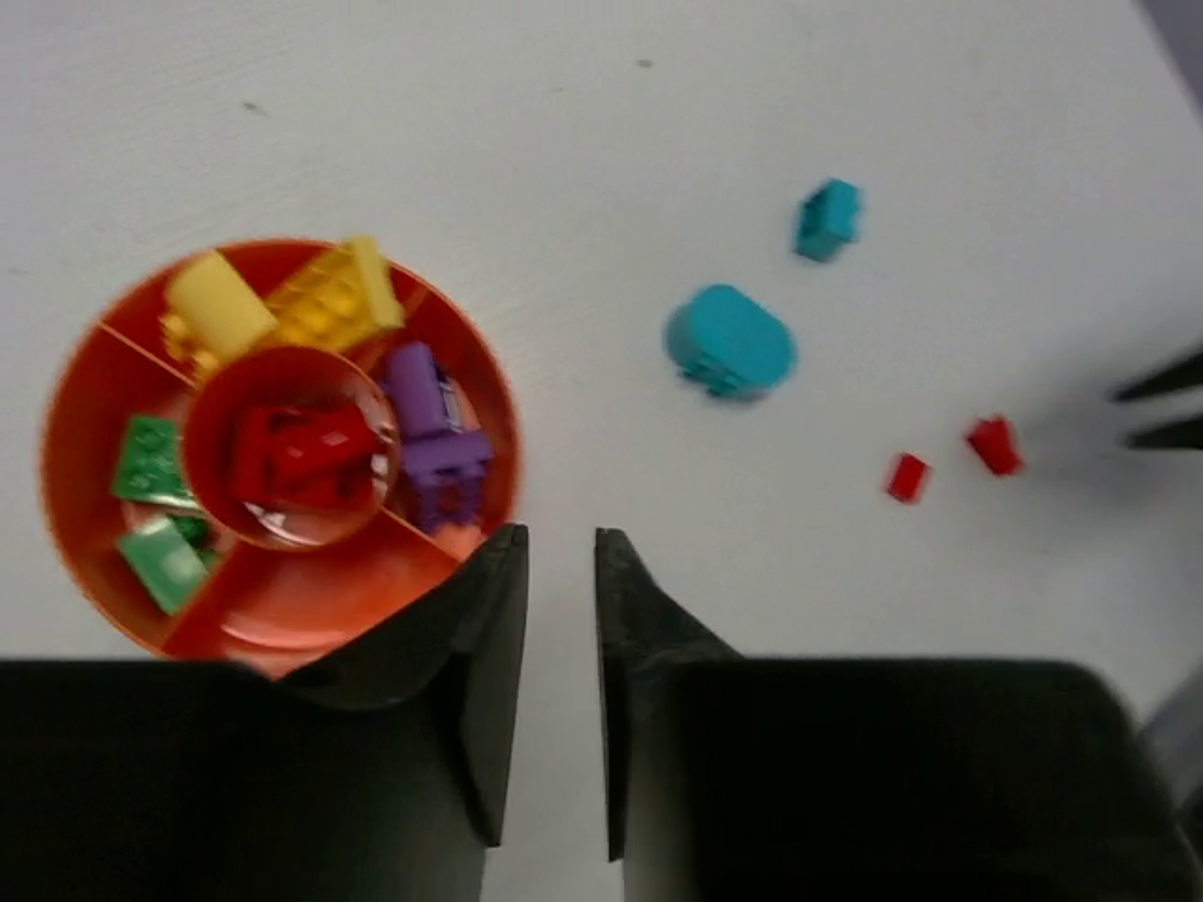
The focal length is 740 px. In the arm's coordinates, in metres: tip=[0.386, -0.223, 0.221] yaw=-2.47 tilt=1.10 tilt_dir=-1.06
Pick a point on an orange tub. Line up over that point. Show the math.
Orange tub: pixel (87, 403)
Where the gripper would land: (448, 572)
Error right in the image: about -0.128 m
Error up in the image: about 0.049 m
Image right, in the arm's axes = (cos(yaw), sin(yaw)) = (cos(-2.47), sin(-2.47)) = (-0.783, -0.622)
Image up, in the arm's axes = (-sin(yaw), cos(yaw)) = (0.622, -0.783)
Move = error right * image right + error up * image up = -0.128 * (-0.783, -0.622) + 0.049 * (0.622, -0.783) = (0.131, 0.041) m
Goal = tip + move = (0.386, -0.223) + (0.131, 0.041) = (0.517, -0.182) m
Length of the move = sqrt(0.131^2 + 0.041^2) = 0.137 m
Lined up before moving (within 0.02 m)? 0.137 >= 0.02, so no
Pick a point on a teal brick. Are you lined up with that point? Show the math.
Teal brick: pixel (828, 217)
Where the gripper would land: (448, 572)
Error right in the image: about 0.186 m
Error up in the image: about 0.187 m
Image right, in the arm's axes = (cos(yaw), sin(yaw)) = (cos(-2.47), sin(-2.47)) = (-0.783, -0.622)
Image up, in the arm's axes = (-sin(yaw), cos(yaw)) = (0.622, -0.783)
Move = error right * image right + error up * image up = 0.186 * (-0.783, -0.622) + 0.187 * (0.622, -0.783) = (-0.029, -0.262) m
Goal = tip + move = (0.386, -0.223) + (-0.029, -0.262) = (0.357, -0.485) m
Length of the move = sqrt((-0.029)^2 + (-0.262)^2) = 0.264 m
Lined up (within 0.02 m)? 0.264 >= 0.02, so no
